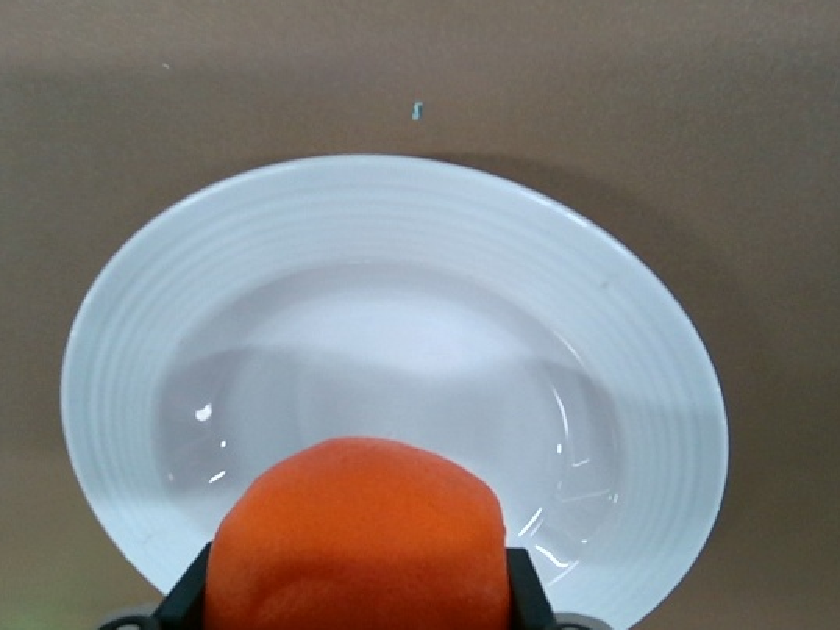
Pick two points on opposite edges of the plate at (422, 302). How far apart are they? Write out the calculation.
True size: about 19.8 cm
Opposite edges: (65, 355), (723, 412)
Apparent size = sqrt((723 - 65)^2 + (412 - 355)^2) = 660 px
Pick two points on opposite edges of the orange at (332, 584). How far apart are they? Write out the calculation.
True size: about 6.2 cm
Opposite edges: (206, 584), (508, 584)
Apparent size = 508 - 206 = 302 px
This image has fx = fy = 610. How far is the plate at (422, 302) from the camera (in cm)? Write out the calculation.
Depth = focal length * true size / apparent size = 610 * 19.8 / 660 = 18.3 cm
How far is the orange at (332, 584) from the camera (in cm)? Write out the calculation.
Depth = focal length * true size / apparent size = 610 * 6.2 / 302 = 12.5 cm
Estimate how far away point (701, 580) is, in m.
0.25
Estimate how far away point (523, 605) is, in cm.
12.4
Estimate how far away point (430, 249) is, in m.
0.16
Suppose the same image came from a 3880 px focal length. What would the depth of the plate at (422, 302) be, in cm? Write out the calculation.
Depth = focal length * true size / apparent size = 3880 * 19.8 / 660 = 116.4 cm
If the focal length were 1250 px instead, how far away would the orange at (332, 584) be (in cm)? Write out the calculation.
Depth = focal length * true size / apparent size = 1250 * 6.2 / 302 = 25.7 cm
